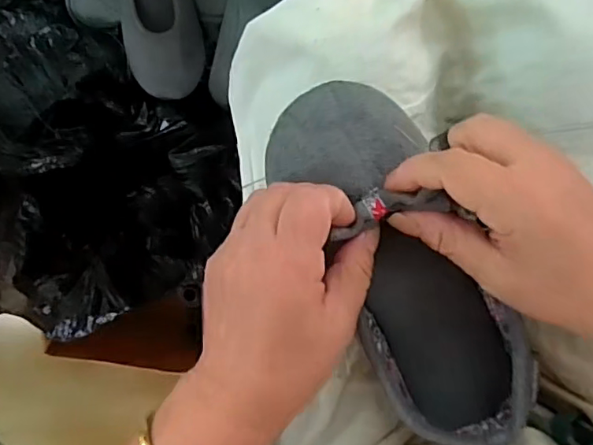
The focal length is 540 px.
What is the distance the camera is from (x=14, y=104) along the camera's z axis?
2.049ft

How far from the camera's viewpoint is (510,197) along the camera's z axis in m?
0.252

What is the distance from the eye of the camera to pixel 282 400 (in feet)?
0.897

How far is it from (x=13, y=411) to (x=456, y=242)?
69.9 centimetres

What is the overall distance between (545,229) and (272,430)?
0.519 feet

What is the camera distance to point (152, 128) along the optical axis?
63.2cm

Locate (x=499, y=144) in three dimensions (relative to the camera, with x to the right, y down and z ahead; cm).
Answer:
(9.5, -3.9, 26.4)

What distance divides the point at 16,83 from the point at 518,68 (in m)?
0.584

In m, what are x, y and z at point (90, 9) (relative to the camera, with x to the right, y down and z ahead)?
(-0.258, -0.267, 0.620)

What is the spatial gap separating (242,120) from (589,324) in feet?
0.834

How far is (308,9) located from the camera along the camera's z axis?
340 mm

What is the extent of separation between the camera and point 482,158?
0.259m

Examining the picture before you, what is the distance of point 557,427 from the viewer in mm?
367

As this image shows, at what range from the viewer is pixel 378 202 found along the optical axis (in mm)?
297

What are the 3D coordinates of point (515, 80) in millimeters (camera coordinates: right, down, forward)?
(142, -95, 358)

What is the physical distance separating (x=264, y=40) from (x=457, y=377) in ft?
0.839

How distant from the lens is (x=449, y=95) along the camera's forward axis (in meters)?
0.418

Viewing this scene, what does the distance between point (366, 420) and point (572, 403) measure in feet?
0.418
